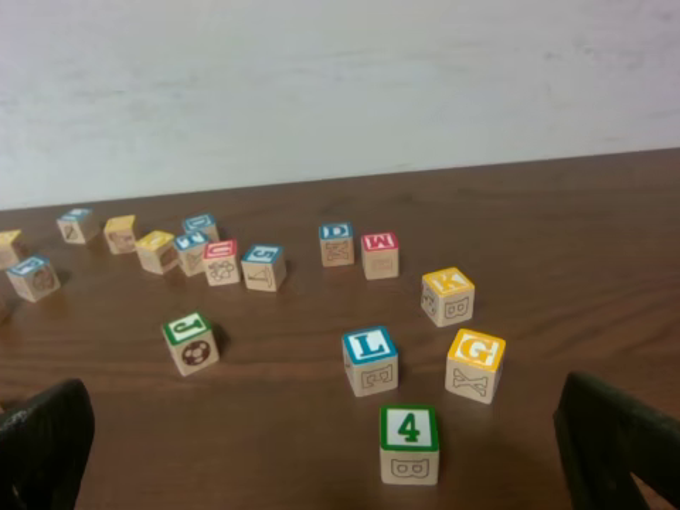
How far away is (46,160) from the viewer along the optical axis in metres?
0.588

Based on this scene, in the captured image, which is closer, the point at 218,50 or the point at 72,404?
the point at 72,404

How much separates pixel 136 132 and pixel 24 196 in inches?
7.69

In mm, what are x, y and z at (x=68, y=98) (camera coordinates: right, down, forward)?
(-336, -194, 549)

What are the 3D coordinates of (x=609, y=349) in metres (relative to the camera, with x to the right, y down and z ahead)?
(0.187, 0.065, 0.327)

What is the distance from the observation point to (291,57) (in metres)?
0.543

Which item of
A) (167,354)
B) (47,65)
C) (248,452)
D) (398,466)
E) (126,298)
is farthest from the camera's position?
(47,65)

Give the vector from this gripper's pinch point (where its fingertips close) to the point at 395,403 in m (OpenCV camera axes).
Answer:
(0.041, 0.062, 0.205)

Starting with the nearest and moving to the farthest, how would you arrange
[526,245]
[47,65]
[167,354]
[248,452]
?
[248,452] → [167,354] → [526,245] → [47,65]

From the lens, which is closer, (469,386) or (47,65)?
(469,386)

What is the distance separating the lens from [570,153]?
0.628 m

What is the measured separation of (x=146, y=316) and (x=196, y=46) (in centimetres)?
32.7

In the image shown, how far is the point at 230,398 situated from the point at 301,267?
0.163 m

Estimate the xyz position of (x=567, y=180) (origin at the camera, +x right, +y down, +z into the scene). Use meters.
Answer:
(0.274, -0.090, 0.567)

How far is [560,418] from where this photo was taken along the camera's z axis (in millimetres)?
97

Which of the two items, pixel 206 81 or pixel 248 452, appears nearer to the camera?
pixel 248 452

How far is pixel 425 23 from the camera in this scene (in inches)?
20.98

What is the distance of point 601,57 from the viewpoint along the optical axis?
0.567m

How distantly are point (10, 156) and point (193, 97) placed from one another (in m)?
0.264

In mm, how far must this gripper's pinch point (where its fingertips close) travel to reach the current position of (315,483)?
187

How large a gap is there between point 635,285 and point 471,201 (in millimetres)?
195

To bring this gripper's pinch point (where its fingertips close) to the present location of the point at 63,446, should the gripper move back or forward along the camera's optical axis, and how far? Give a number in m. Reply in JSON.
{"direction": "back", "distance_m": 0.017}

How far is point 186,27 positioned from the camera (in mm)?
518

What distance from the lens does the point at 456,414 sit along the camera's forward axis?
0.290m

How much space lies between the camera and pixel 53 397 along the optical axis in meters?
0.081

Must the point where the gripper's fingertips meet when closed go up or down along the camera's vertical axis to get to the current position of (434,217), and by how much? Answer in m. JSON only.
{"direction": "up", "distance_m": 0.075}

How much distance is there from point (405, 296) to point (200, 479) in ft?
0.696
